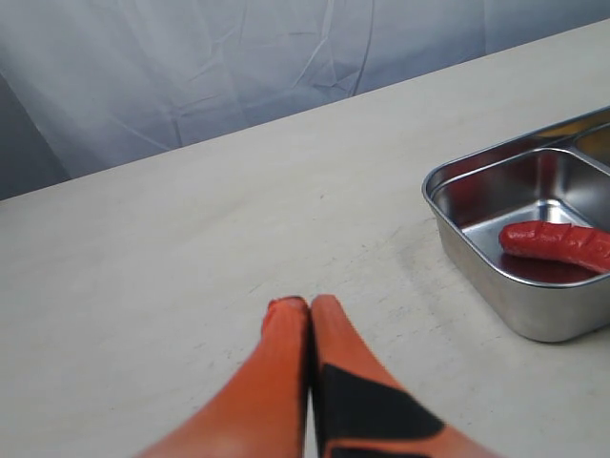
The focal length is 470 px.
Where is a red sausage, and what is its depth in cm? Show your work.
Location: (579, 245)
Edge pixels: (553, 260), (560, 224)
Size in pixels = sqrt((560 - 553)^2 + (260 - 224)^2) = 37 px
True size ≈ 2.6 cm
Depth = focal length * true size / size in pixels = 470 * 2.6 / 37 = 33.0 cm
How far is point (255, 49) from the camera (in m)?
0.696
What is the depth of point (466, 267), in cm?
34.2
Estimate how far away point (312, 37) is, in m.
0.702
